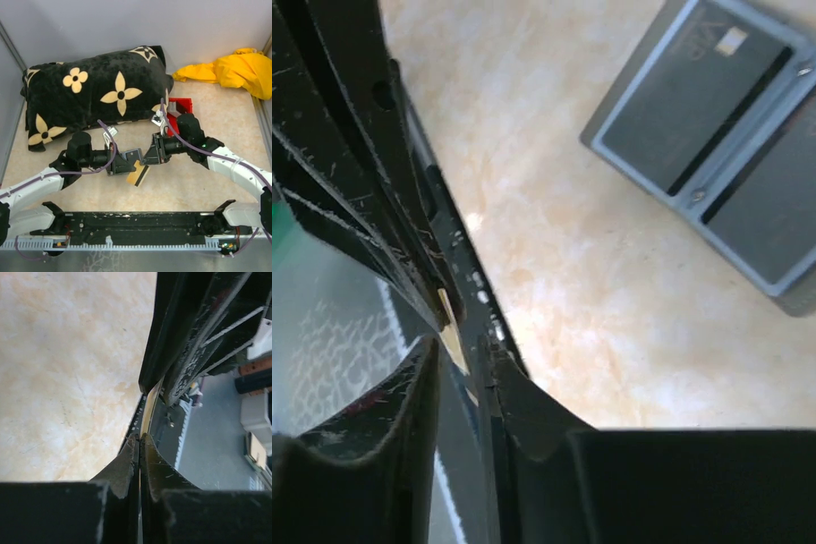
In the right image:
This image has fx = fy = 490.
<question>Checking: how far is the card holder at (774, 147) from my camera right now?</question>
<answer>About 247 mm from the camera.</answer>
<question>In this picture, how far from the camera is the spot at (419, 210)?</question>
<answer>I'd say 162 mm.</answer>
<question>From the camera's point of view, which is nearer: the spot at (621, 89) or the spot at (756, 24)?</question>
<answer>The spot at (756, 24) sits closer.</answer>
<question>Distance between the spot at (442, 53) and the card holder at (774, 147) please</question>
<answer>That's roughly 324 mm.</answer>
<question>Distance of the spot at (433, 124) relative to the spot at (621, 89)?</question>
<answer>approx 228 mm</answer>
<question>Work out how far the spot at (790, 416) is from the camera's viewpoint.</question>
<answer>About 246 mm from the camera.</answer>
<question>How far do you reckon the spot at (790, 416) is from the spot at (756, 24)?</question>
<answer>Approximately 185 mm.</answer>
